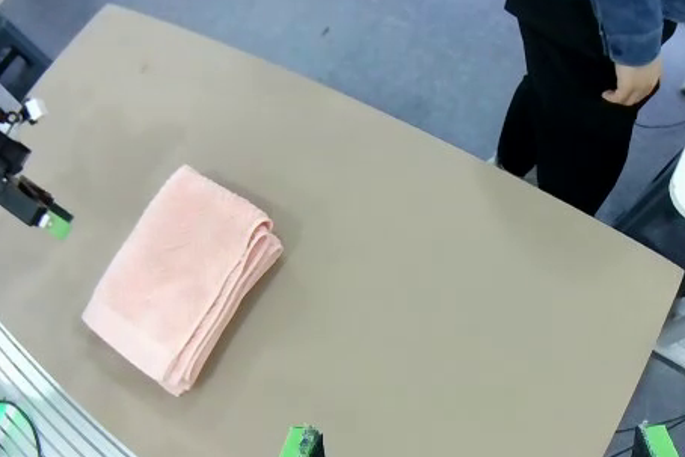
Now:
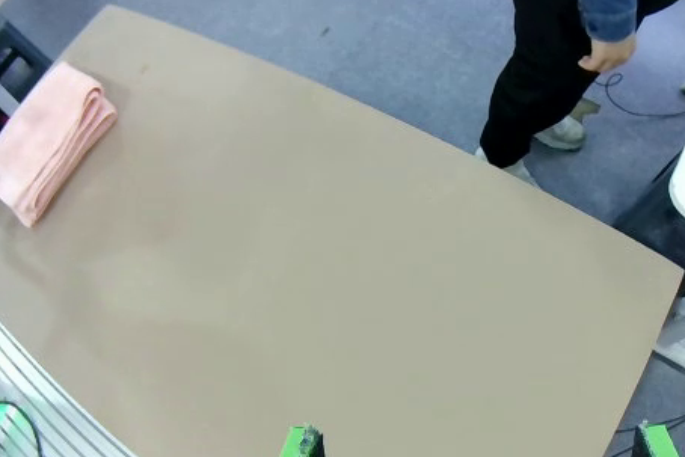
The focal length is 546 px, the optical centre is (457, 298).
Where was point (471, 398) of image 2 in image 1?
[472, 398]
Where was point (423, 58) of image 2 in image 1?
[423, 57]
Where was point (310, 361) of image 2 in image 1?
[310, 361]
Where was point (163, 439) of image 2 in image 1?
[163, 439]
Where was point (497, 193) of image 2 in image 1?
[501, 195]
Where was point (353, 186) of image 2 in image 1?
[354, 185]
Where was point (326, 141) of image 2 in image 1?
[327, 140]
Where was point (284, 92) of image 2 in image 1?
[284, 92]
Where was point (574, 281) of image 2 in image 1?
[574, 281]
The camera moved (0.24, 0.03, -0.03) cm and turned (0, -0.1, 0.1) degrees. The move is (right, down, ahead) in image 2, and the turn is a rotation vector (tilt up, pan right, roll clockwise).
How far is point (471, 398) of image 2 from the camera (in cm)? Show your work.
Match in image 1: (472, 398)
Lens distortion: small
With the camera's turn undone = (472, 398) rotated by (0, 0.1, -0.1) degrees = (473, 398)
Parallax in x = 473 − 471 = 2 px, too small to triangulate
Depth ≈ 66.8 cm
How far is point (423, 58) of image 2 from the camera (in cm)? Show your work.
Match in image 1: (423, 57)
Lens distortion: too large to triangulate
Depth ≈ 184.9 cm
